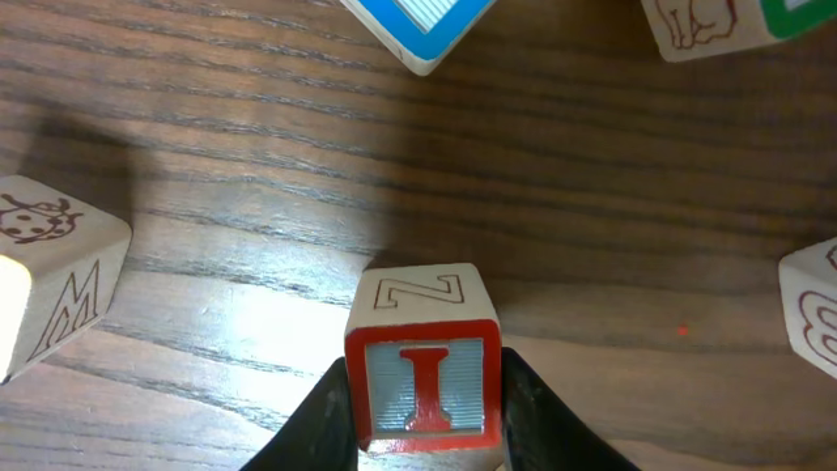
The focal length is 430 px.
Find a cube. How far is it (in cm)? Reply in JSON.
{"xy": [423, 329], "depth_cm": 8.1}
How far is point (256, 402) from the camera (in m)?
0.119
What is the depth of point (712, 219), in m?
0.106
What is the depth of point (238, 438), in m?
0.123
